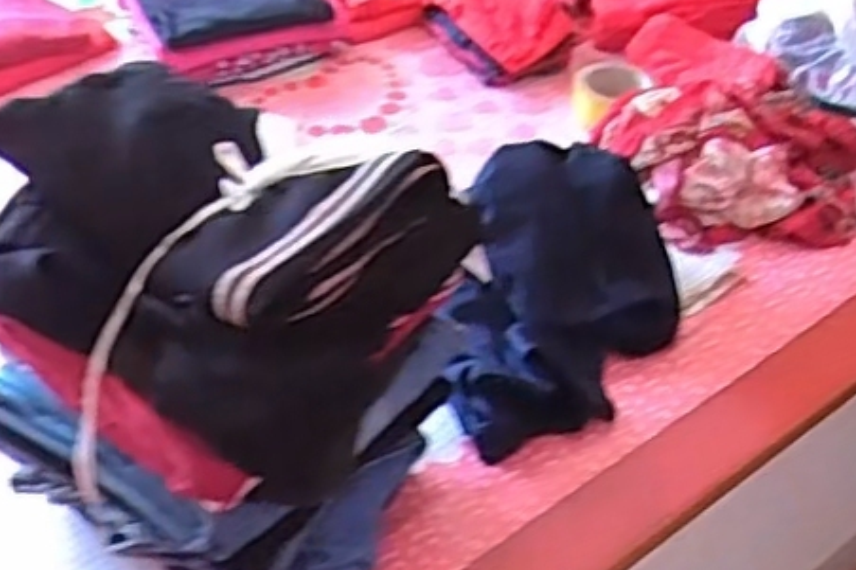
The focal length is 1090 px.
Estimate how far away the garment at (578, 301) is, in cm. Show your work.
Endpoints: (506, 144), (506, 457)
Actual size ≈ 27.8 cm
Size in the image = 457 - 144 = 313 px
Depth = focal length × actual size / size in the image = 1090 × 27.8 / 313 = 96.8 cm
